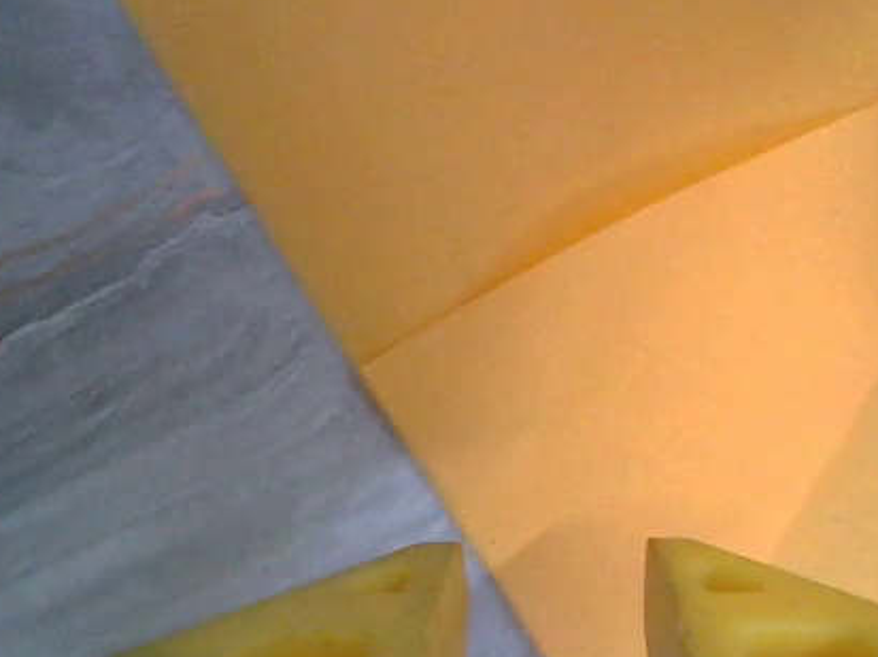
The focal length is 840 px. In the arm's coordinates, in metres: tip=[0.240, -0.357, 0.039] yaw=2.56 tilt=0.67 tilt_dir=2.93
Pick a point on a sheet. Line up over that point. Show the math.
Sheet: at (700, 145)
Going straight down, the gripper lands at: (446, 505)
Gap right in the picture ≈ 0.026 m
Gap up in the picture ≈ 0.047 m
Picture right, in the arm's axes = (cos(yaw), sin(yaw)) = (cos(2.56), sin(2.56)) = (-0.836, 0.549)
Picture up, in the arm's axes = (-sin(yaw), cos(yaw)) = (-0.549, -0.836)
Move = gap right * picture right + gap up * picture up = 0.026 * (-0.836, 0.549) + 0.047 * (-0.549, -0.836) = (-0.048, -0.025) m
Target = tip + move = (0.240, -0.357) + (-0.048, -0.025) = (0.192, -0.382) m
Length of the move = sqrt((-0.048)^2 + (-0.025)^2) = 0.054 m
Lined up already (within 0.02 m)? 0.054 >= 0.02, so no
